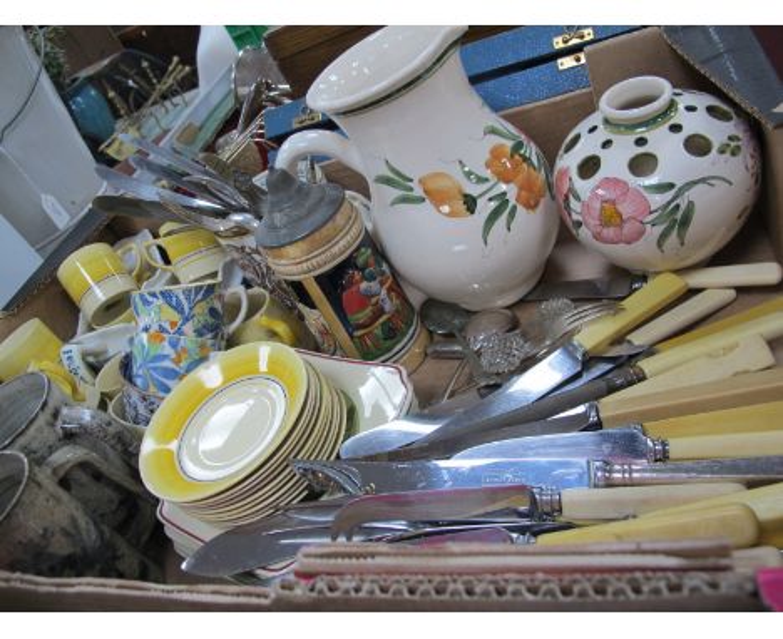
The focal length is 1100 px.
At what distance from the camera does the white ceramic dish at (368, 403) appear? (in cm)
I'd say 76 centimetres.
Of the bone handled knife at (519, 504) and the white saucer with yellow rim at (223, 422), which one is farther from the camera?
Probably the white saucer with yellow rim.
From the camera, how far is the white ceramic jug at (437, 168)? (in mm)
That's 742 millimetres.
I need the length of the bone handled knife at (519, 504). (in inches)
9 inches end to end.
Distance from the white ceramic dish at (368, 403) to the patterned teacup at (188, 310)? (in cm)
My estimate is 16 centimetres.
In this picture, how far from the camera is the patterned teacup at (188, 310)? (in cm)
Its depth is about 82 centimetres.
